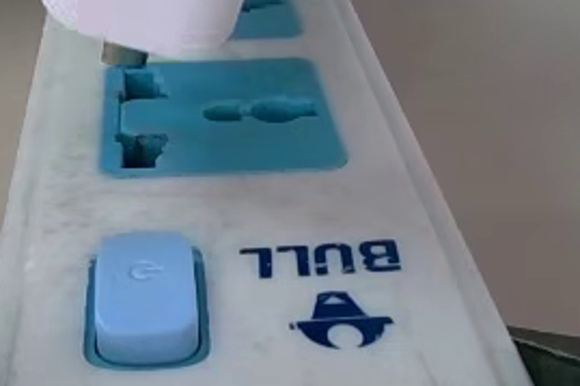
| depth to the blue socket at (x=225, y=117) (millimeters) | 123 |
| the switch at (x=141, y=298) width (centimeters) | 1.1 |
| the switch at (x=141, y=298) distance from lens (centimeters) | 8.8 |
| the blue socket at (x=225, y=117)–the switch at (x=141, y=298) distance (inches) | 1.7 |
